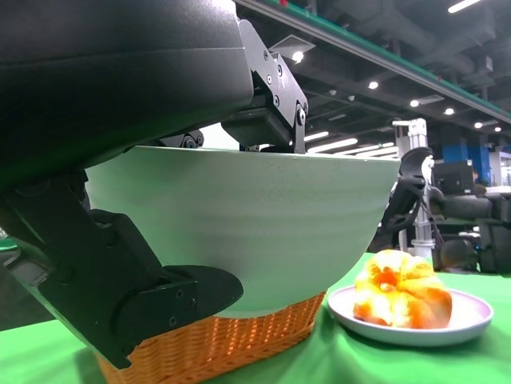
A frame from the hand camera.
Tell me if the bread would slide into a 0.24 metres opening without touching the sides.
(1) No
(2) Yes
=> (2)
